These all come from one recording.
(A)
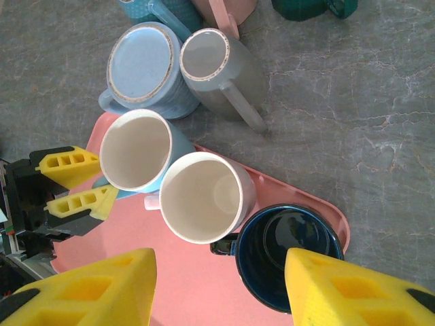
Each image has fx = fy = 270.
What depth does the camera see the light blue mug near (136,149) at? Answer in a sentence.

From where the picture was taken, the light blue mug near (136,149) is about 29.2 centimetres away.

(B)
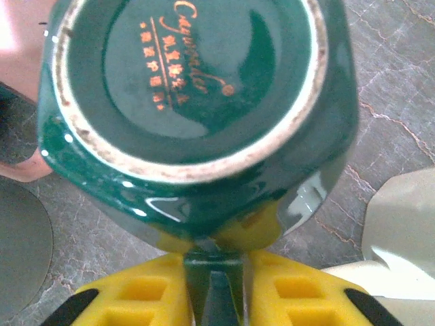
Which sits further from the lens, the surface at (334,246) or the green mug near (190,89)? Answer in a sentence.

Between the green mug near (190,89) and the surface at (334,246), the more distant from the lens is the surface at (334,246).

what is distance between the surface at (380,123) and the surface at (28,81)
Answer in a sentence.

Between the surface at (380,123) and the surface at (28,81), the distance is 17.3 centimetres.

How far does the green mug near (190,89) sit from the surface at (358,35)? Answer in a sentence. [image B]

Going straight from the surface at (358,35) to the green mug near (190,89) covers 15.8 centimetres.

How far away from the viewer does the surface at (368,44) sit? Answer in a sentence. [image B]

The camera is separated from the surface at (368,44) by 16.2 centimetres.

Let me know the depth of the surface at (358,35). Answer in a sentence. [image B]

The surface at (358,35) has a depth from the camera of 16.3 centimetres.

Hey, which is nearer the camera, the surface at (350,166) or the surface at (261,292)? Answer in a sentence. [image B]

Between the surface at (350,166) and the surface at (261,292), the one closer to the camera is the surface at (261,292).

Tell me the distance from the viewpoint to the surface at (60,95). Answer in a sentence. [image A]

The distance between the camera and the surface at (60,95) comes out to 46.2 centimetres.

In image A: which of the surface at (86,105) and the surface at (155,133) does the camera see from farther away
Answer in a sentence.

Of the pair the surface at (86,105) and the surface at (155,133), the one farther out is the surface at (86,105).

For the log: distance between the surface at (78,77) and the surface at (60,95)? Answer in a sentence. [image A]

A straight line from the surface at (78,77) to the surface at (60,95) would be 4.8 centimetres long.

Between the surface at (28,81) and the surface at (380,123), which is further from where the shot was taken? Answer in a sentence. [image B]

Of the two, the surface at (380,123) and the surface at (28,81), the farther is the surface at (380,123).

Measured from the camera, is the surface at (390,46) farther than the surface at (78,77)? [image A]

No.

